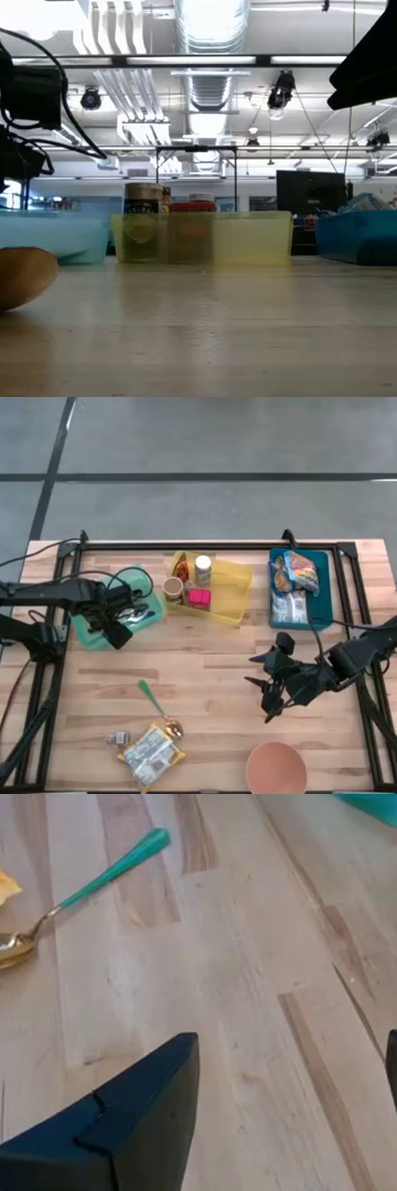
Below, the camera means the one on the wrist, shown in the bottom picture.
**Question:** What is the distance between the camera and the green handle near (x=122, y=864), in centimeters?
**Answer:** about 38 cm

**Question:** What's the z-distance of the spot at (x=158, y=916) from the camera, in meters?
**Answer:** about 0.34 m

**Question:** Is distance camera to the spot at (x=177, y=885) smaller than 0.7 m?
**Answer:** yes

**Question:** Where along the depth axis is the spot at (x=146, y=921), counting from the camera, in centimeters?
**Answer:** about 34 cm

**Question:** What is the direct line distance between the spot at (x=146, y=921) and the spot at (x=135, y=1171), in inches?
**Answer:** about 11 in

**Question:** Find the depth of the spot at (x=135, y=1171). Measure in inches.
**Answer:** about 3 in

